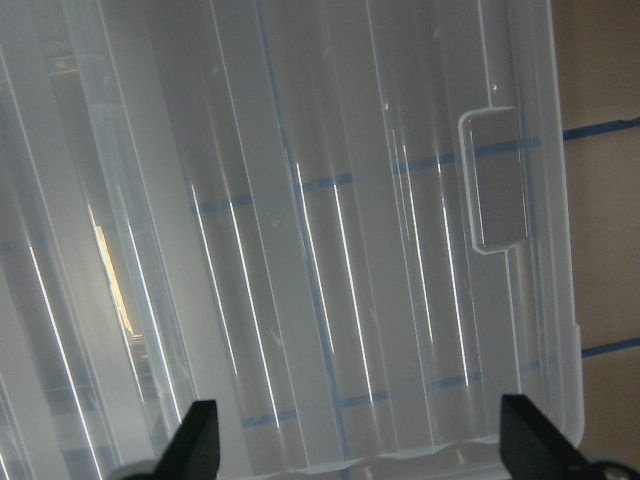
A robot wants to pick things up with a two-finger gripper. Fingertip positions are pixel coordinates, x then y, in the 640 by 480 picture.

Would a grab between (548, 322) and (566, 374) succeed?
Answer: No

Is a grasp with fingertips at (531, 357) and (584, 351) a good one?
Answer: Yes

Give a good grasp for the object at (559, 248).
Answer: [[531, 348], [586, 368]]

